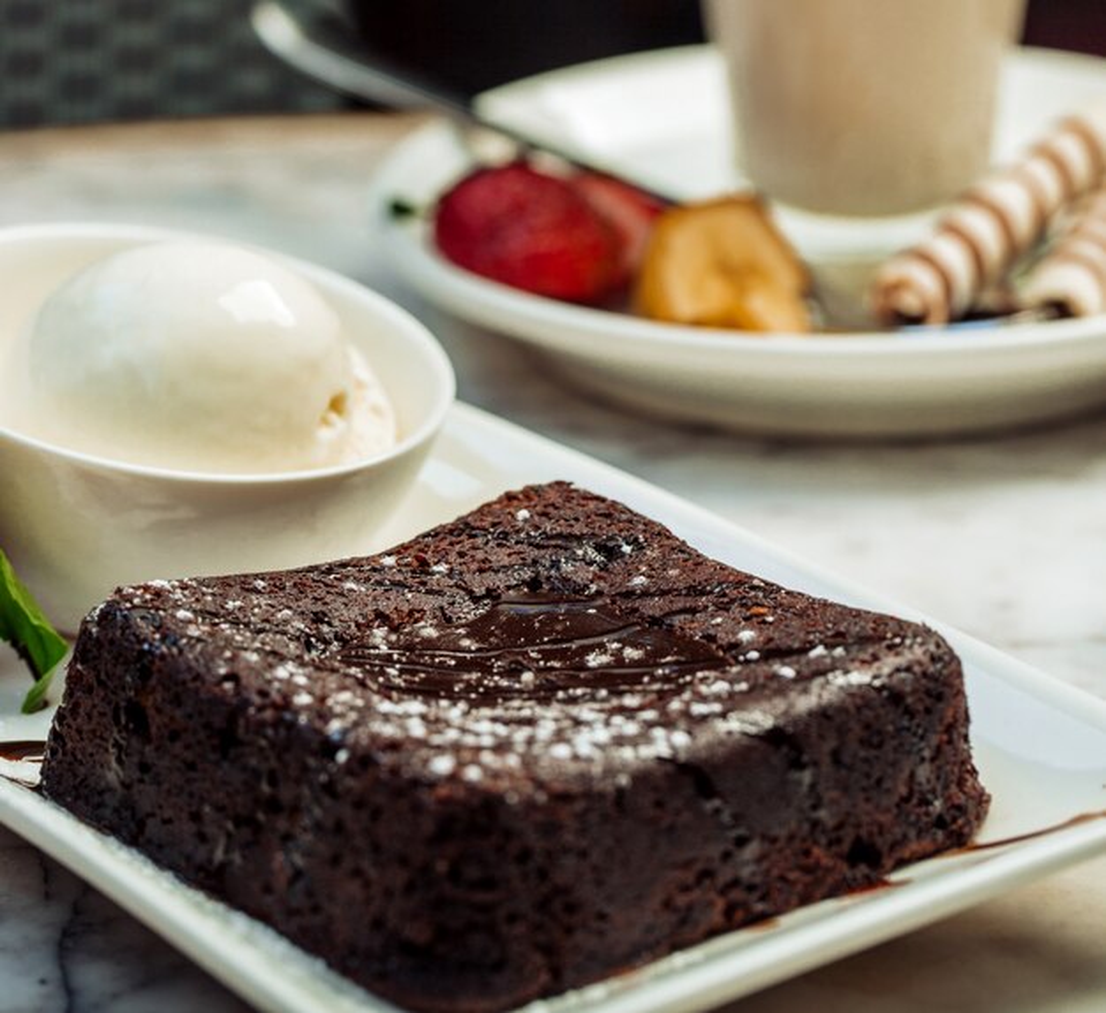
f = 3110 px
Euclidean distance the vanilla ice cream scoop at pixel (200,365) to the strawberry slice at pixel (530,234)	6 in.
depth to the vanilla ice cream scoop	18 in.
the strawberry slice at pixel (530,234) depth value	23 in.
